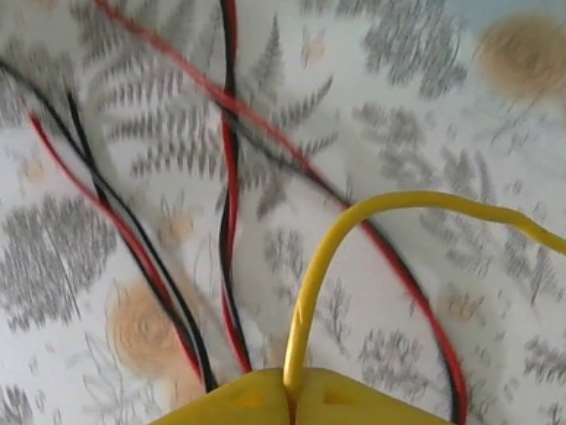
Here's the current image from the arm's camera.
I wonder if the spot at pixel (439, 253) is further away from the camera than the spot at pixel (0, 211). Return a boolean.
=> false
Work out how far the spot at pixel (19, 63) is from the camera's viewpoint. I need it in centimeters. Digits only.
=> 28.7
Estimate the true distance between the spot at pixel (107, 370) and the spot at pixel (272, 273). I need it in centimeters. Digits only.
=> 7.9
